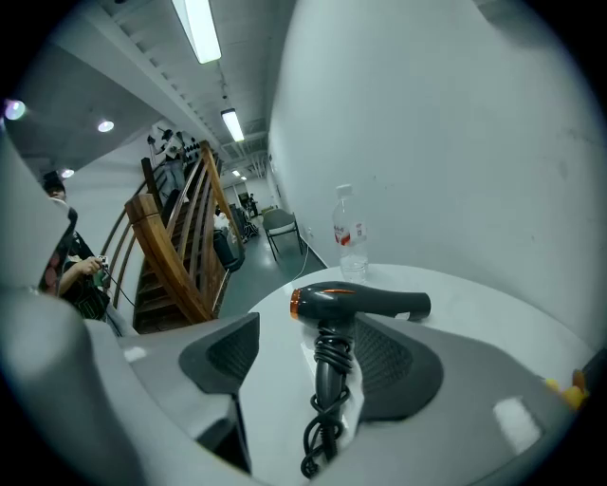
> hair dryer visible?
yes
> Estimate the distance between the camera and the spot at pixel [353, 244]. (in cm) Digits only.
28.0
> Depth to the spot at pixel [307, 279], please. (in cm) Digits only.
40.6
